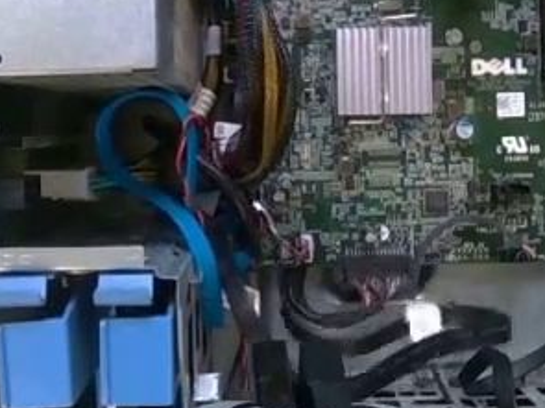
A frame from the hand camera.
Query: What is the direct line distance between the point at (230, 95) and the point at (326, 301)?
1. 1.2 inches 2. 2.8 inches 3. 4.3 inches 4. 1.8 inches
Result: 3. 4.3 inches
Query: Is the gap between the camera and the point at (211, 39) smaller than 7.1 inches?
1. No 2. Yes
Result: 1. No
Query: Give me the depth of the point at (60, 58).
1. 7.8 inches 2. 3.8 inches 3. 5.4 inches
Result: 1. 7.8 inches
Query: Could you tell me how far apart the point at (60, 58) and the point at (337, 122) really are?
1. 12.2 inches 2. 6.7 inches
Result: 2. 6.7 inches
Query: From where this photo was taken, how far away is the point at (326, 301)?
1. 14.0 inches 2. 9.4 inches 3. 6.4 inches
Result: 1. 14.0 inches
